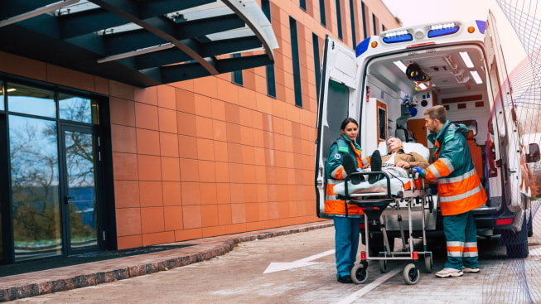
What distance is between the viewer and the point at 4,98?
10320 millimetres

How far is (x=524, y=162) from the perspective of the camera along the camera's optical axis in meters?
6.59

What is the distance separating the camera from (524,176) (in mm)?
6812

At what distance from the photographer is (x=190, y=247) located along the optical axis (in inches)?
470

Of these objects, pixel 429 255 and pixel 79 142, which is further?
pixel 79 142

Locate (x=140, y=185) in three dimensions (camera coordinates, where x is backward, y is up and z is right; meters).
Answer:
(-13.05, -0.73, -2.81)

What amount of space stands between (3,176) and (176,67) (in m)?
4.40

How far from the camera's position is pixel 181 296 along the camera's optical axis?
675cm

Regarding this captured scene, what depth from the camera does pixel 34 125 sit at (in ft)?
35.9

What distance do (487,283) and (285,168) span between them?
14295 millimetres

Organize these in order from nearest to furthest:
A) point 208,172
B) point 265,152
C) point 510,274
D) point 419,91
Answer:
1. point 510,274
2. point 419,91
3. point 208,172
4. point 265,152

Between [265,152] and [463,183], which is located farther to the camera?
[265,152]

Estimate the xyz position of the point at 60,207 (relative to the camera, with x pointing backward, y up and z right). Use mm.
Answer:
(-11219, -1029, -3886)

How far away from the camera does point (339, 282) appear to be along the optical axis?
6.83 metres

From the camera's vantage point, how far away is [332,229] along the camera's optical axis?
1755cm

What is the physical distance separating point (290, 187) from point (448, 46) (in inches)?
520

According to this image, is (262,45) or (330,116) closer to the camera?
(330,116)

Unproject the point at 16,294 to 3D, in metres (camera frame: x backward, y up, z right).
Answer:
(-7.16, -1.69, -3.00)

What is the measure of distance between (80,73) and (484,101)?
25.6 ft

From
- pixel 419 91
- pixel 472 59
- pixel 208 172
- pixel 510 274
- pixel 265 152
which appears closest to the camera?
pixel 510 274

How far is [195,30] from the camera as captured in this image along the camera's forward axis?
10.8 meters

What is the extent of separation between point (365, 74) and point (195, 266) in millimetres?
4155

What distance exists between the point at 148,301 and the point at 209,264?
11.3 feet
